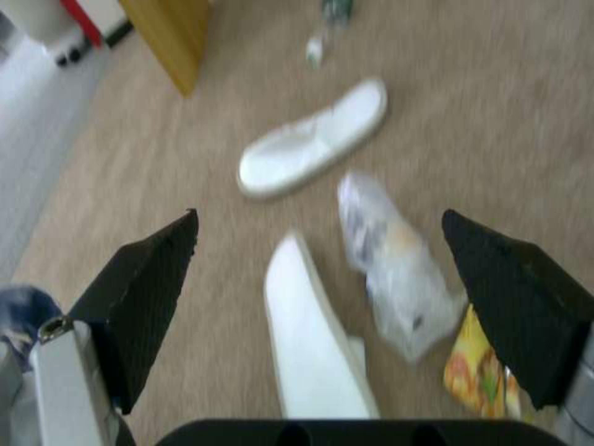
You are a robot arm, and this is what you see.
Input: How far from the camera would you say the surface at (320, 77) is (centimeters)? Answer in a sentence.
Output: The range from the camera to the surface at (320, 77) is 53.1 cm.
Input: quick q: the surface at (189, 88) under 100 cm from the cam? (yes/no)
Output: yes
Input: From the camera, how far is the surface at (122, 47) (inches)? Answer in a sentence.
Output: Along the camera's viewing axis, the surface at (122, 47) is 46.6 in out.
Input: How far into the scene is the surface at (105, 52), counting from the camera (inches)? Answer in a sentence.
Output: The distance from the camera to the surface at (105, 52) is 50.1 in.
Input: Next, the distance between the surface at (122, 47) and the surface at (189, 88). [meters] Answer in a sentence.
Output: Between the surface at (122, 47) and the surface at (189, 88), the distance is 0.666 m.
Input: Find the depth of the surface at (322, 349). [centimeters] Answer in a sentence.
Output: The surface at (322, 349) appears at a camera distance of 29.0 cm.
